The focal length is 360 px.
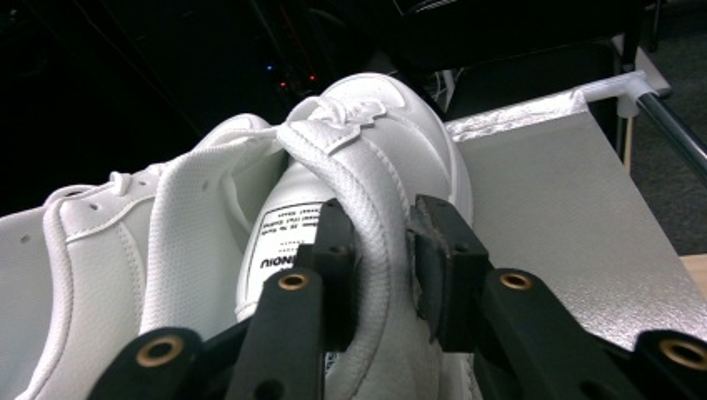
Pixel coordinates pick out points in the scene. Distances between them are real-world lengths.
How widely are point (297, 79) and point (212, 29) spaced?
582 millimetres

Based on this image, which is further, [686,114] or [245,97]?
[245,97]

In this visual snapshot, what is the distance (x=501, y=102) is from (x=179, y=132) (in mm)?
1231

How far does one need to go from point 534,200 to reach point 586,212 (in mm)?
24

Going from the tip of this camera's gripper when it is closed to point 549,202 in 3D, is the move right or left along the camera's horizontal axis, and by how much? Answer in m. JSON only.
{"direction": "right", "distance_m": 0.090}

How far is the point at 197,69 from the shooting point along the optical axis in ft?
4.733

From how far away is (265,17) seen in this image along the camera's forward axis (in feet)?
5.498

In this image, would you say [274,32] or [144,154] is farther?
[274,32]

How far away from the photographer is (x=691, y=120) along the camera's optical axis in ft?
3.951

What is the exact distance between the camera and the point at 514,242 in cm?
17.4

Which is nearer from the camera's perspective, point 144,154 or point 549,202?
point 549,202

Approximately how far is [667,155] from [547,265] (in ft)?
4.421

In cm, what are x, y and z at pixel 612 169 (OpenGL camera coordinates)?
(13.1, 1.5, -18.2)

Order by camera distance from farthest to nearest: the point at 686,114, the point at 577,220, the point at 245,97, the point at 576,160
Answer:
the point at 245,97
the point at 686,114
the point at 576,160
the point at 577,220

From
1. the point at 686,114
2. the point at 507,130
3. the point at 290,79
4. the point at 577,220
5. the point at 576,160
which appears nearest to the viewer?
the point at 577,220

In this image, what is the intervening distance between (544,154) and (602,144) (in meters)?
0.029

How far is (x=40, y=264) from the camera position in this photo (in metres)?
0.174

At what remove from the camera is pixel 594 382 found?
1.88 inches

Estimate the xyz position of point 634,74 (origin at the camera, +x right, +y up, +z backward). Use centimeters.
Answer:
(17.0, 7.6, -21.7)

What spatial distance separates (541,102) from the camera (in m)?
0.235

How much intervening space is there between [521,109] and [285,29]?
72.23 inches

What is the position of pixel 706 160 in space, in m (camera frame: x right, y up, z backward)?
(0.158, 0.017, -0.161)

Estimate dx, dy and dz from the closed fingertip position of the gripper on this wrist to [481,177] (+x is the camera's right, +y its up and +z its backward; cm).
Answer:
(6.7, 2.0, -10.1)

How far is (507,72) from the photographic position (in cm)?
102.3

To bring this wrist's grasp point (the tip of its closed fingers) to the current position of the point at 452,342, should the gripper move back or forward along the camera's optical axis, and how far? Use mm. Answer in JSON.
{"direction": "back", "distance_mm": 35}

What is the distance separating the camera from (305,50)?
75.33 inches

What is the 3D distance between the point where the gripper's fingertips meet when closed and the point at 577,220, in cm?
11.2
